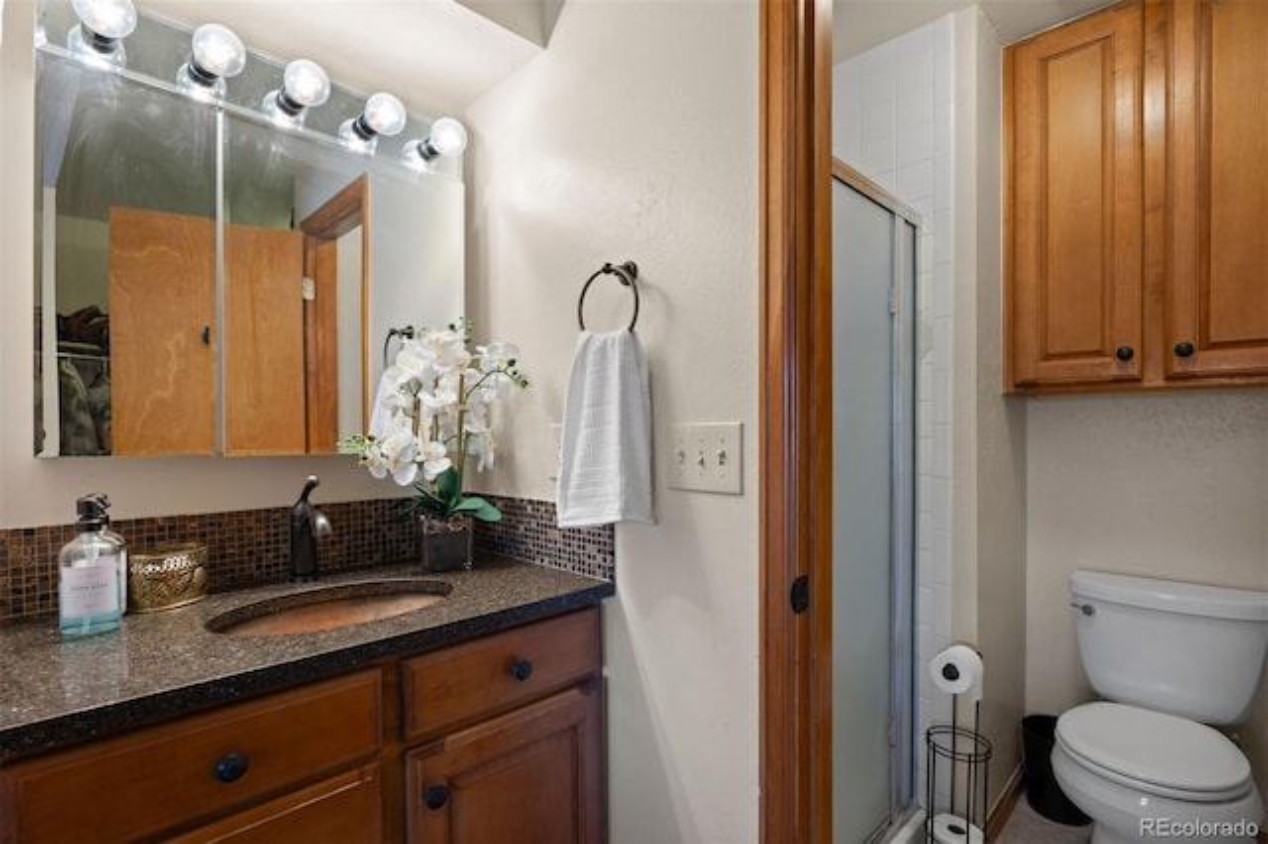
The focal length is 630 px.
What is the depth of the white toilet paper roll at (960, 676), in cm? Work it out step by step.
Edge pixels: (957, 643), (957, 696)
Actual size ≈ 14.6 cm
Size in the image = 696 − 643 = 53 px
Distance = focal length × actual size ÷ size in the image = 630 × 14.6 ÷ 53 = 173.5 cm
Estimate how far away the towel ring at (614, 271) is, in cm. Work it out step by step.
Edge pixels: (630, 260), (630, 332)
Actual size ≈ 14.4 cm
Size in the image = 332 − 260 = 72 px
Distance = focal length × actual size ÷ size in the image = 630 × 14.4 ÷ 72 = 126.0 cm
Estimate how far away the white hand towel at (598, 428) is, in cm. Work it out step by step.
Edge pixels: (604, 331), (604, 525)
Actual size ≈ 36.8 cm
Size in the image = 525 − 331 = 194 px
Distance = focal length × actual size ÷ size in the image = 630 × 36.8 ÷ 194 = 119.5 cm
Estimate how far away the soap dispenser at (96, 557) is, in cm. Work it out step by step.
Edge pixels: (92, 494), (92, 634)
Actual size ≈ 22.5 cm
Size in the image = 634 − 494 = 140 px
Distance = focal length × actual size ÷ size in the image = 630 × 22.5 ÷ 140 = 101.2 cm
